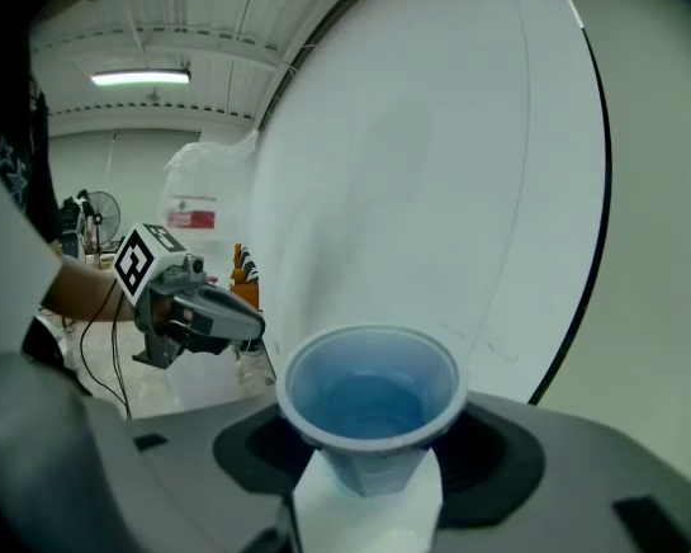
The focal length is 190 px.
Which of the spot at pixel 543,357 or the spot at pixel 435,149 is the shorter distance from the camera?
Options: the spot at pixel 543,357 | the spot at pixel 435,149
the spot at pixel 543,357
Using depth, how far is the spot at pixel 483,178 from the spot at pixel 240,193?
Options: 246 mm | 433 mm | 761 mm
761 mm
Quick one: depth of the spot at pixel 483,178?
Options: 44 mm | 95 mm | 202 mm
202 mm
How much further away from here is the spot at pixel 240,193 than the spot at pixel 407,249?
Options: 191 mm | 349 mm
349 mm
